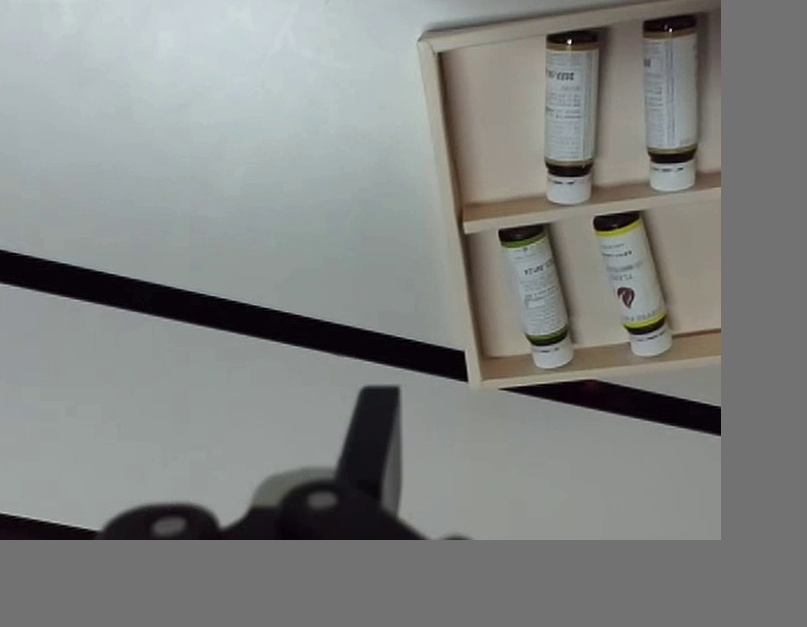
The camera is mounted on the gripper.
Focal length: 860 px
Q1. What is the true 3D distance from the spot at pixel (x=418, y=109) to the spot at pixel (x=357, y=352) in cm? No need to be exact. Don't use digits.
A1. Fourteen centimetres

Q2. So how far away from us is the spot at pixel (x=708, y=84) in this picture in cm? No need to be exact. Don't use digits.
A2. Forty centimetres

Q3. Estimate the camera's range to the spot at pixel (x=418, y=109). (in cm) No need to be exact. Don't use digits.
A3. Forty-two centimetres

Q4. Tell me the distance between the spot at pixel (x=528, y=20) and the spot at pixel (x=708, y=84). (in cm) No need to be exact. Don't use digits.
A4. Nine centimetres

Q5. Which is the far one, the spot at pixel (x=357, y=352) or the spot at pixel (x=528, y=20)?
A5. The spot at pixel (x=357, y=352)

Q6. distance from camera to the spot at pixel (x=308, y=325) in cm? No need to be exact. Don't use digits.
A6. Forty-eight centimetres

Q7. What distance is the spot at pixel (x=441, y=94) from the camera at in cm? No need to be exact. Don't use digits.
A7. Forty centimetres

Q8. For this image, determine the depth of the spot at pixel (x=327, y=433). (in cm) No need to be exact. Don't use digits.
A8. Fifty centimetres

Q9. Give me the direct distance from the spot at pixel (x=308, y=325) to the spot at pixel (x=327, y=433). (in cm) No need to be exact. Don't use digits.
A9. Seven centimetres

